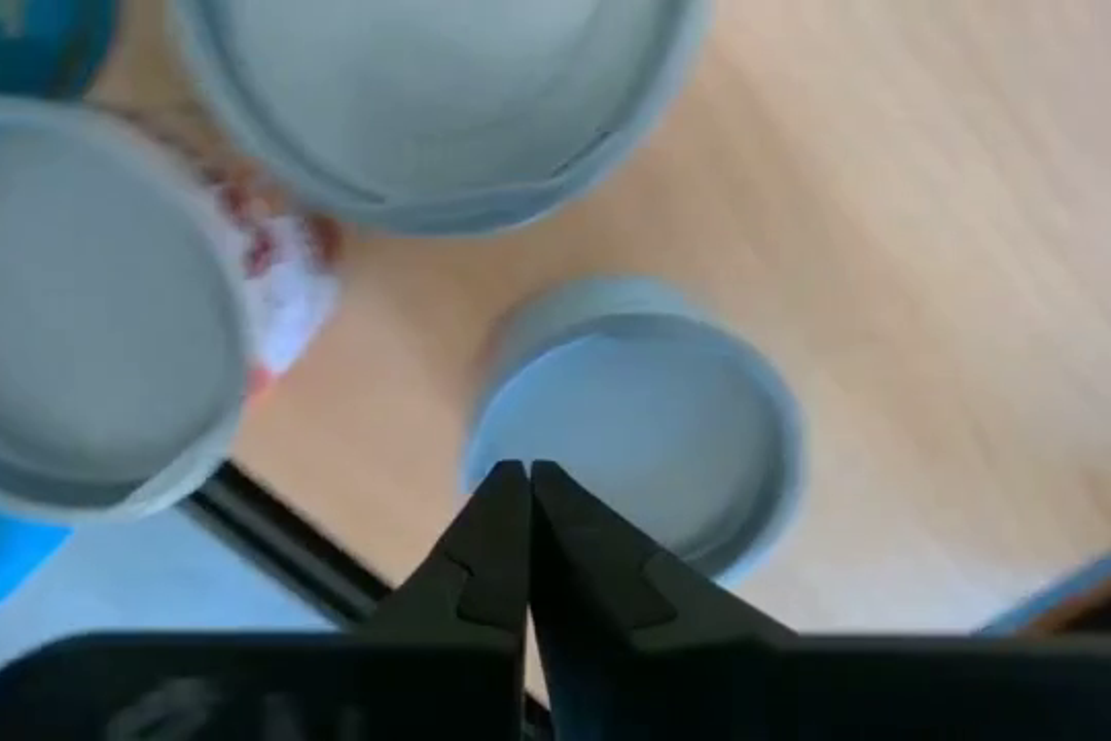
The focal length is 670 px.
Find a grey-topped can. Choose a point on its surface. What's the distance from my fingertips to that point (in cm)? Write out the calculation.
Where the fingertips would meet: pixel (535, 484), depth ≈ 10.9 cm
Grey-topped can: pixel (634, 414), depth ≈ 15.1 cm
Ahead = object depth − fingertip depth = 15.1 − 10.9 = 4.2 cm
Right of the fingertips ≈ 2.7 cm
Down from the fingertips ≈ -0.8 cm
Total distance = √(ahead² + right² + down²) = √(4.2² + 2.7² + (-0.8)²) = 5.1 cm
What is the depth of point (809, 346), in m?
0.152
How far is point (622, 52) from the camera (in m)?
0.081
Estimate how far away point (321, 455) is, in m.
0.171
